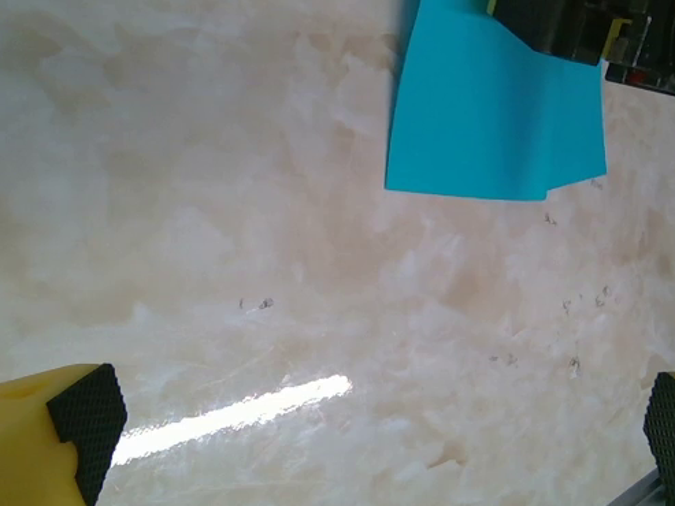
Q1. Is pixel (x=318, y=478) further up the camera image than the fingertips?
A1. no

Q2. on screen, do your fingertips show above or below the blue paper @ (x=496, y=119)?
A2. below

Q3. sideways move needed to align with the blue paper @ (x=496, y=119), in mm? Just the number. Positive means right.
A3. 57

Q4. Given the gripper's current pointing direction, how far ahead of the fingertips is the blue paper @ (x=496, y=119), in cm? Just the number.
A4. 19.8

